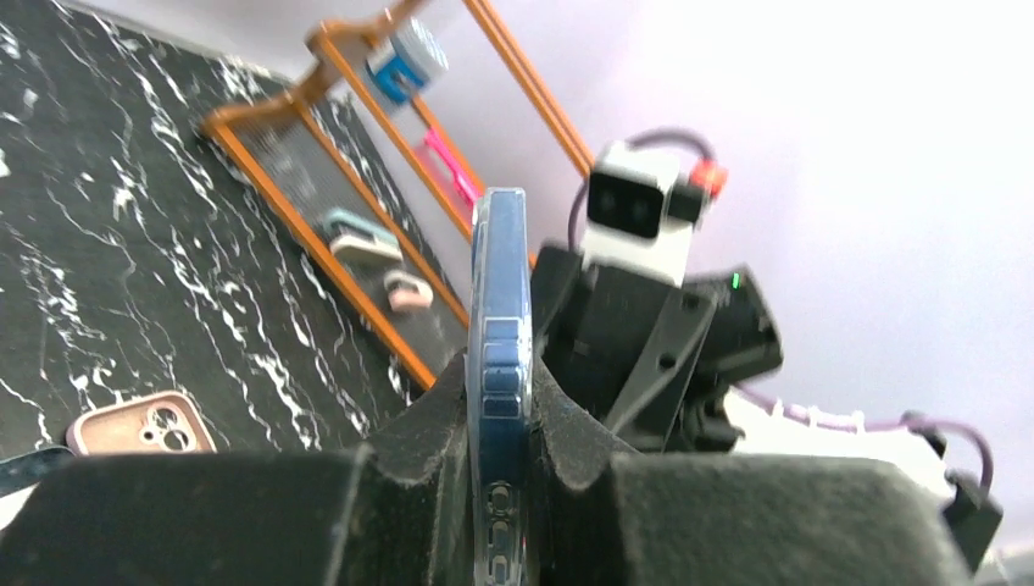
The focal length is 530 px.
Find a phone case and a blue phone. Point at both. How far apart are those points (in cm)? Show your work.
Phone case: pixel (153, 424), depth ≈ 35.2 cm
Blue phone: pixel (500, 304), depth ≈ 10.5 cm
Gap across the image ≈ 25.2 cm
Depth gap = 35.2 - 10.5 = 24.7 cm
Straight-line distance = sqrt(gap across the image^2 + depth gap^2) = sqrt(25.2^2 + 24.7^2) = 35.3 cm
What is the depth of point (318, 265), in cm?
58.9
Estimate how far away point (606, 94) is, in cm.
75.9
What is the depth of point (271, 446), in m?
0.423
